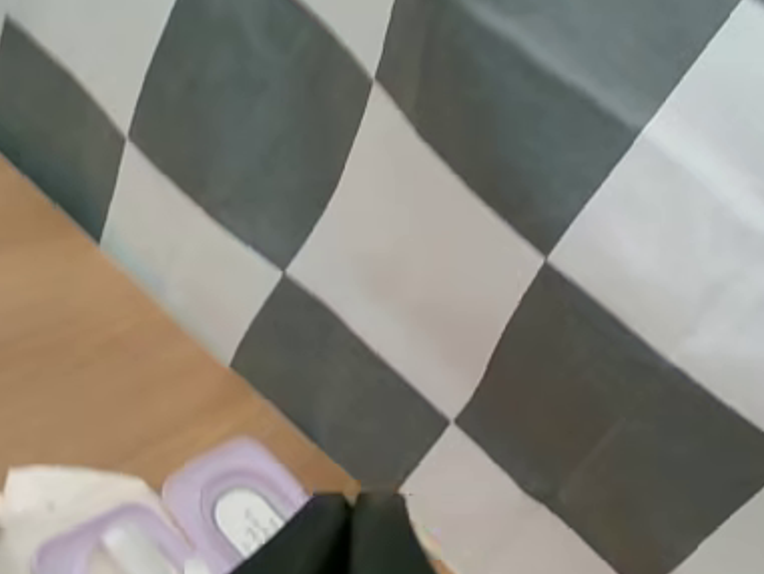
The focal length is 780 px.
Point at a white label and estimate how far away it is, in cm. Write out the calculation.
Pixel: (247, 518)
Edge pixels: (226, 537), (264, 499)
Size in the image = sqrt((264 - 226)^2 + (537 - 499)^2) = 54 px
True size ≈ 2.4 cm
Distance from the camera = focal length * true size / size in the image = 780 * 2.4 / 54 = 34.7 cm
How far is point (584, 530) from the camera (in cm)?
43.1
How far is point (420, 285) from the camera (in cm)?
44.8
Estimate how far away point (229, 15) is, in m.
0.459
